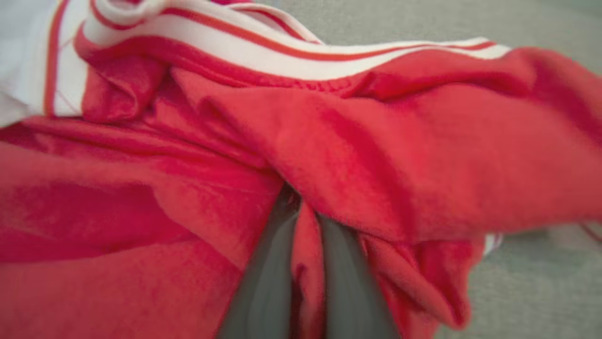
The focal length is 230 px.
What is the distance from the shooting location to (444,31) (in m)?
0.140

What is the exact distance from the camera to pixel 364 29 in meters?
0.138

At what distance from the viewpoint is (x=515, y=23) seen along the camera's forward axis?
0.474 feet
